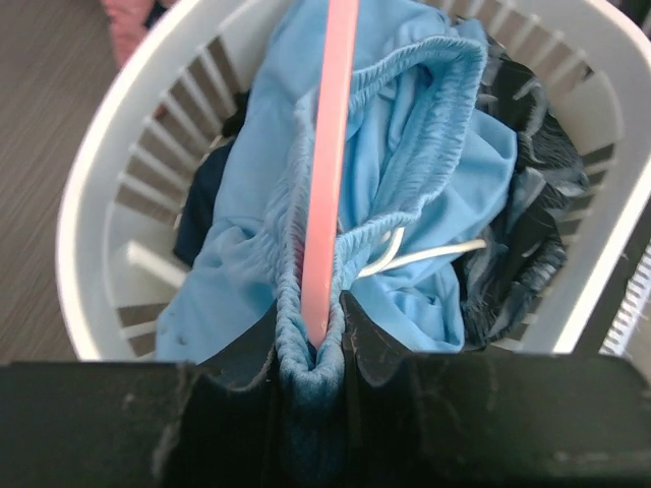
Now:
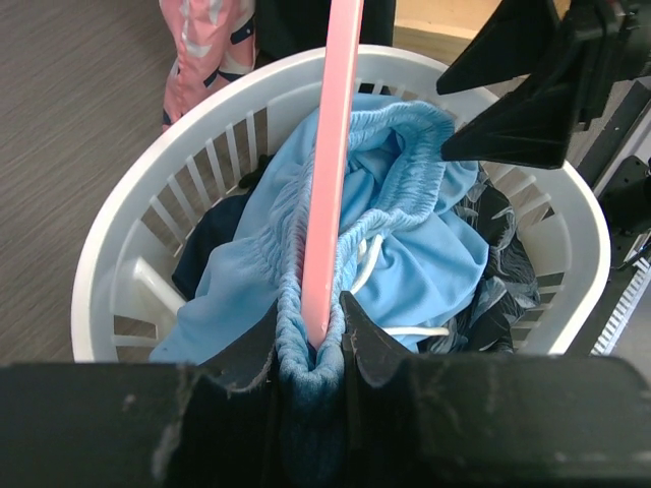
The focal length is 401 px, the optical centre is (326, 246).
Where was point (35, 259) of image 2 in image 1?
[45, 263]
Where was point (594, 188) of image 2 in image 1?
[642, 25]
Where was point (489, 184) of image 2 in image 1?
[506, 58]
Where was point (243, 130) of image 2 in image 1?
[201, 70]
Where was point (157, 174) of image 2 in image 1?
[113, 148]
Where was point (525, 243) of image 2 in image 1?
[561, 118]
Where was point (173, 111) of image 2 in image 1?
hidden
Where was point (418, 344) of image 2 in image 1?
[452, 263]
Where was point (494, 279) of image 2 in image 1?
[528, 170]
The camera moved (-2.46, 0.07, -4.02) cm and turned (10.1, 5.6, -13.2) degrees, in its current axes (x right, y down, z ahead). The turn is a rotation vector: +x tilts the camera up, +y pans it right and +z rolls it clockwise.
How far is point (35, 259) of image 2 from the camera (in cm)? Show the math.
Same point in image 1: (45, 263)
Lens distortion: small
Corrected for the turn = (45, 263) rotated by (-10.1, -5.6, 13.2) degrees = (-25, 263)
Disparity in x = -25 - 35 = -60 px
Pixels from centre = -25 - 326 = -351 px
Depth = (focal length * move right - pixels from centre * move ahead) / disparity = (401 * (-2.46) - (-351) * (-4.02)) / (-60) = (-986.46 - 1411.02) / (-60) = -2397.48 / (-60) = 40.0 cm
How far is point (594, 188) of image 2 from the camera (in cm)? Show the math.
Same point in image 1: (642, 25)
Lens distortion: small
Corrected for the turn = (642, 25) rotated by (-10.1, -5.6, 13.2) degrees = (596, 183)
Disparity in y = 183 - 188 = -5 px, too small to triangulate
Depth: about 56.2 cm
